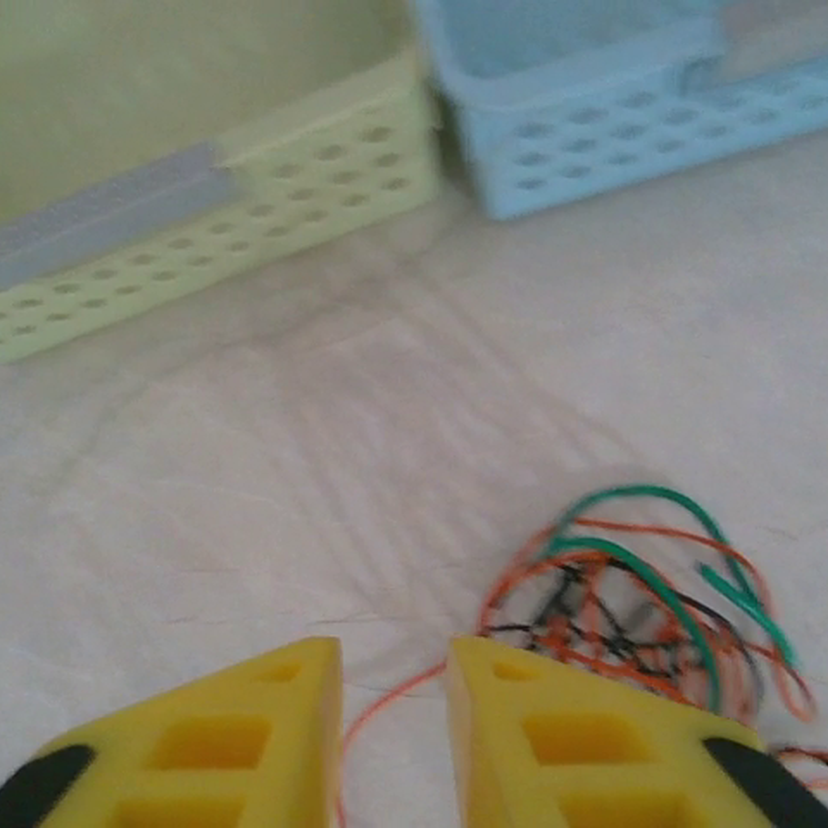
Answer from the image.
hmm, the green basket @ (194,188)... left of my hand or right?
left
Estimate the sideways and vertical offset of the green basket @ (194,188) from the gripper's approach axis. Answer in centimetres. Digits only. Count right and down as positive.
(-5.2, -4.8)
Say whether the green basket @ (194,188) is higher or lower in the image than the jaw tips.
higher
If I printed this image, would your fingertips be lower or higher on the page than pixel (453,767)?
higher
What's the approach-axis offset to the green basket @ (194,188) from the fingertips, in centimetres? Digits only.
12.1
